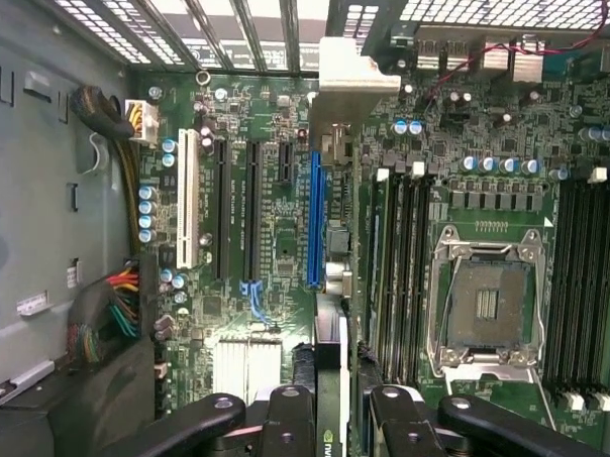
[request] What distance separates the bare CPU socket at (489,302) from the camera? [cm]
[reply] Looks like 26.1 centimeters.
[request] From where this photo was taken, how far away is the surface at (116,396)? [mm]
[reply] Roughly 196 millimeters from the viewpoint.
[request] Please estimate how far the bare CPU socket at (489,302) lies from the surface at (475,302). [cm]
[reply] The distance is about 1.0 centimeters.
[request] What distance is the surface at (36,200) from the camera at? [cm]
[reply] That's 17.5 centimeters.
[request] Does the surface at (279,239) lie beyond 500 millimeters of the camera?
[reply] Nope.
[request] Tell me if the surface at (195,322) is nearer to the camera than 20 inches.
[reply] Yep.
